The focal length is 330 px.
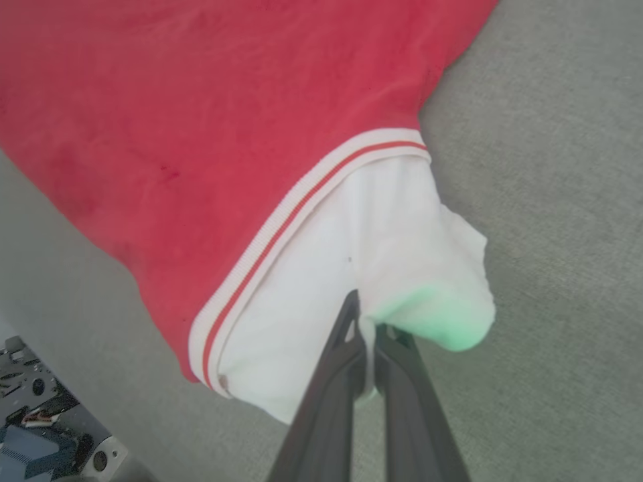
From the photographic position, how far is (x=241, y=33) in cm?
21.8

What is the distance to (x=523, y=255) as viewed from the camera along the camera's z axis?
0.522ft

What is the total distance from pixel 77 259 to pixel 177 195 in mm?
119

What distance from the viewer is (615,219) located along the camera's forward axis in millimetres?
149

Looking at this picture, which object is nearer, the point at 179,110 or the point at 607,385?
the point at 607,385

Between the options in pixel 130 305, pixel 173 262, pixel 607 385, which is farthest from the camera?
pixel 130 305

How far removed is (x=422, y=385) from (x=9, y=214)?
36.5 cm

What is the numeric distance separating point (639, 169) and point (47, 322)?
406 mm

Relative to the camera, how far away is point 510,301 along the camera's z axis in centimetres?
15.8

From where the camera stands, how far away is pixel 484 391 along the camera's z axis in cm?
16.0

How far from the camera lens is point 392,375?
0.069m

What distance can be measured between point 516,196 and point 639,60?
4.74 inches

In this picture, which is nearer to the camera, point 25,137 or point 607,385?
point 607,385

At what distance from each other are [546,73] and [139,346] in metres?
0.311

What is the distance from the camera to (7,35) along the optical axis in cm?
27.3

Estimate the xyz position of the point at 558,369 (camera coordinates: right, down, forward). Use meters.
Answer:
(0.116, 0.063, 0.147)

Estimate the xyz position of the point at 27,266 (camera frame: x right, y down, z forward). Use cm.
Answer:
(-23.2, 2.0, 28.1)

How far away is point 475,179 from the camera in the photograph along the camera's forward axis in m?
0.173

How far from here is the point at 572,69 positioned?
0.175m

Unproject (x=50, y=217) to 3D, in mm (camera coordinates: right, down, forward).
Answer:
(-211, -19, 278)

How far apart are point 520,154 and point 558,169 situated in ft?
0.069

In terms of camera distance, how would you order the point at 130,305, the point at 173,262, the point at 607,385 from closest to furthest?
the point at 607,385
the point at 173,262
the point at 130,305

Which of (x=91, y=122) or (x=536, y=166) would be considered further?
(x=91, y=122)
